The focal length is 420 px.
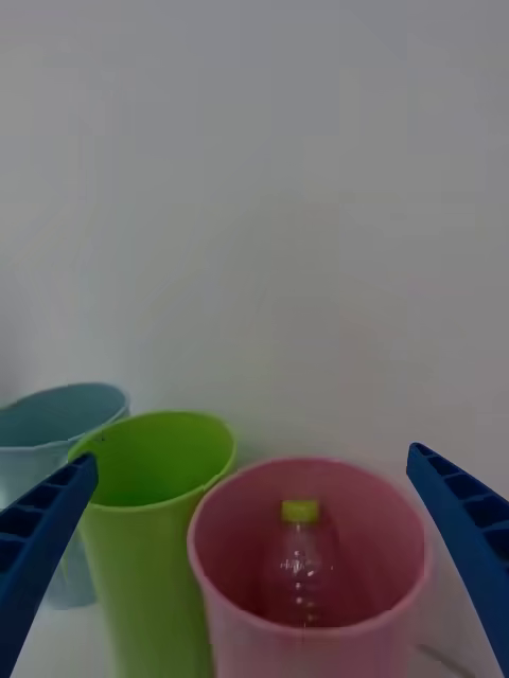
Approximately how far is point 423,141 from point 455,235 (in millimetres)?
79

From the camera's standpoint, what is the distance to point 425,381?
0.37 metres

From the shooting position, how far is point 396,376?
38.9cm

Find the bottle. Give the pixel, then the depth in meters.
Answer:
[303, 572], 0.349 meters

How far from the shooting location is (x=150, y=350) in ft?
1.90

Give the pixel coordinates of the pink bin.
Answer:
(212, 572)

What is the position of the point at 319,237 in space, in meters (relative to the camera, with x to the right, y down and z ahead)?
(0.067, -0.101, 0.403)

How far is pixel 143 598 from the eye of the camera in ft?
1.17

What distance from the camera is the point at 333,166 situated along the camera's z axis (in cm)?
37.5

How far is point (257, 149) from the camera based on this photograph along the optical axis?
0.41 m

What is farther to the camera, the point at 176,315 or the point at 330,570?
the point at 176,315

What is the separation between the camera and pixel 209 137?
43.6cm

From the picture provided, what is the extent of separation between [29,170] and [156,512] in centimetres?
55.4

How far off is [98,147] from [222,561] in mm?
500

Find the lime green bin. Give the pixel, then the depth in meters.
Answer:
(159, 530), 0.332 meters

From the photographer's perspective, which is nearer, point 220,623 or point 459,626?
point 220,623

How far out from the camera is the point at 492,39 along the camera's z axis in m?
0.29

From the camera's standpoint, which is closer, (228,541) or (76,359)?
(228,541)

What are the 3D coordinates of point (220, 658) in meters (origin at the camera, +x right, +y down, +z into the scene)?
(-0.021, 0.220, 0.286)

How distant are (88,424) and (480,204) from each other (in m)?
0.51
